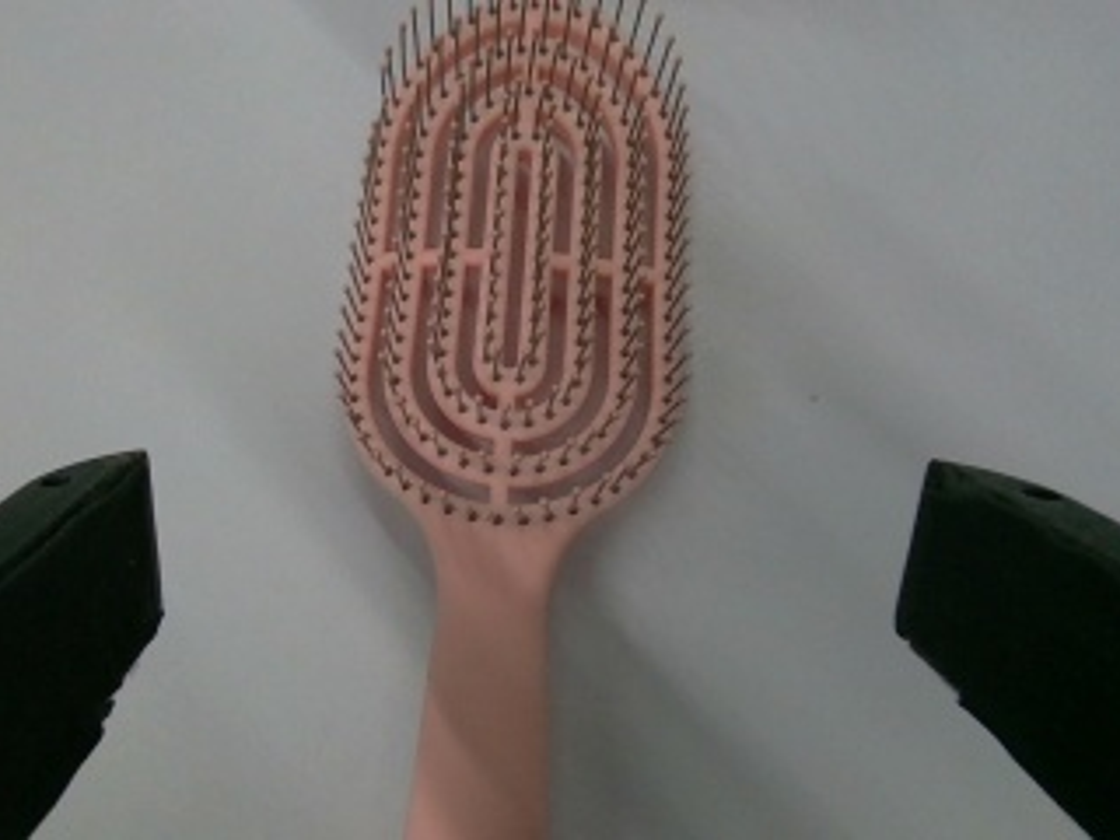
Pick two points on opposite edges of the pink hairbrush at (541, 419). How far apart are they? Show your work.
Real size: about 6.6 cm
Edge pixels: (350, 416), (675, 422)
Size in pixels = sqrt((675 - 350)^2 + (422 - 416)^2) = 325 px
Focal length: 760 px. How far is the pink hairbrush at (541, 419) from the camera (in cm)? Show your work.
Depth = focal length * real size / size in pixels = 760 * 6.6 / 325 = 15.4 cm
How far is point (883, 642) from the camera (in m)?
0.15
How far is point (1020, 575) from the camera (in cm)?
7.4
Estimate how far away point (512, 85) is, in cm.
17.1
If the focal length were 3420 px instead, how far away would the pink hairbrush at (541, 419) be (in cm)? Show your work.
Depth = focal length * real size / size in pixels = 3420 * 6.6 / 325 = 69.5 cm
